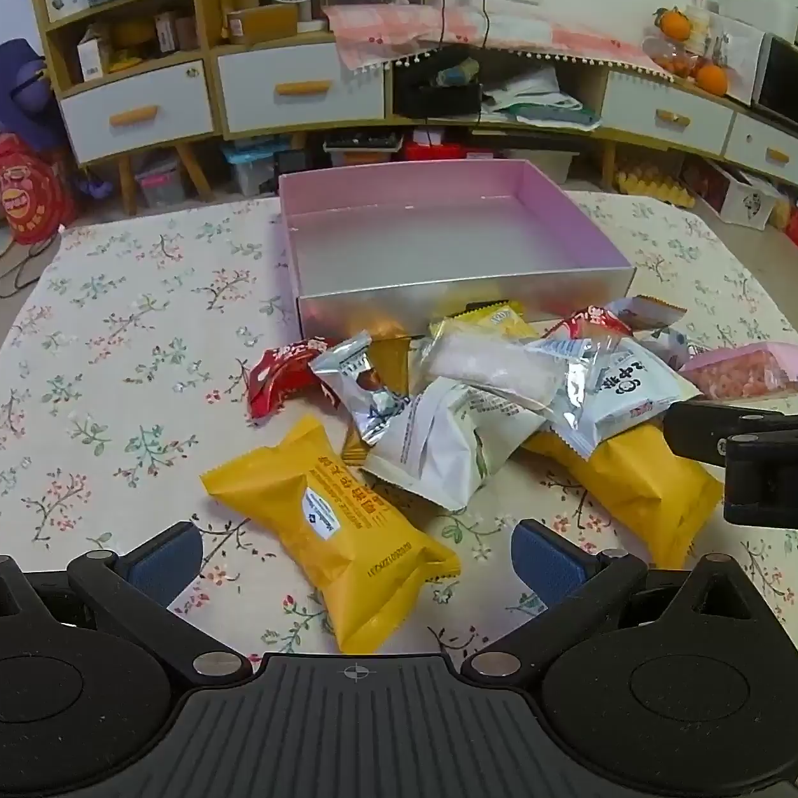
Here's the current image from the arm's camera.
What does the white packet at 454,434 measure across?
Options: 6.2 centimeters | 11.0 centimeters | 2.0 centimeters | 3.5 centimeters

6.2 centimeters

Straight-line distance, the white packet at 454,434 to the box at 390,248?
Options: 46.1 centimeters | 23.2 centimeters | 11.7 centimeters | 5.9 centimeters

23.2 centimeters

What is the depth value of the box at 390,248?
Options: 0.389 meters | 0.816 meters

0.389 meters

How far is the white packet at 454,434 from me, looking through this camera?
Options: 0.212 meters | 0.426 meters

0.212 meters

